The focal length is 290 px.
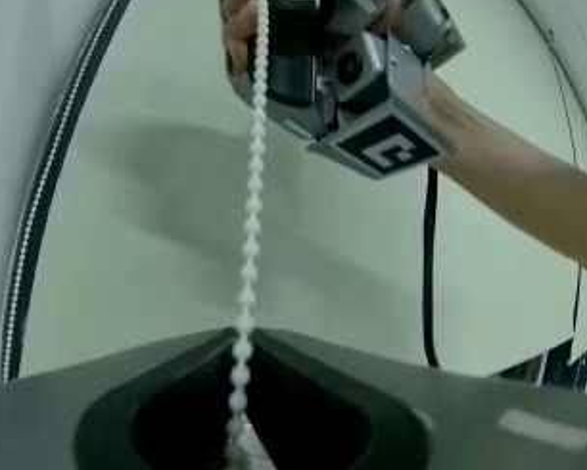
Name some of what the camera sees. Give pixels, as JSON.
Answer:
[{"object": "chain", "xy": [252, 202]}]

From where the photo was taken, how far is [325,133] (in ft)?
0.56

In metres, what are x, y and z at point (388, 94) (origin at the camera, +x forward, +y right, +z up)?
(0.131, 0.048, 0.067)

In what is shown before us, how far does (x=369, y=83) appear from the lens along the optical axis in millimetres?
132

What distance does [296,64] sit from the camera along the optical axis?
158 millimetres

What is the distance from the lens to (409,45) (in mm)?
140

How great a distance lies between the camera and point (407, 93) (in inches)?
5.28

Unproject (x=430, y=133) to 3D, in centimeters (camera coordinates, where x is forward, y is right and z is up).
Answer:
(14.6, 7.6, 5.3)

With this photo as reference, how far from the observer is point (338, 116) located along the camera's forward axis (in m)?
0.16

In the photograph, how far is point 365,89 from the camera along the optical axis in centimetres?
13.6

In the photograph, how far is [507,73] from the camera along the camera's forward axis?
620 millimetres
